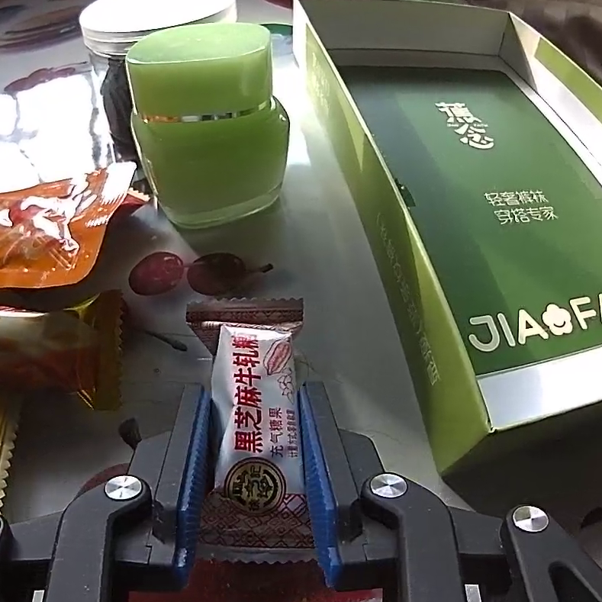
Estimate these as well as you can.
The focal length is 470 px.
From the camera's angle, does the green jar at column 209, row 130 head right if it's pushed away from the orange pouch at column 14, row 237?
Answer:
yes
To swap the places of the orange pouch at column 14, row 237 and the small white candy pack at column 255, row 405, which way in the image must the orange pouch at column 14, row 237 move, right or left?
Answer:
right
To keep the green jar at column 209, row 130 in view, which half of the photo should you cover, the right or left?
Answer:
right
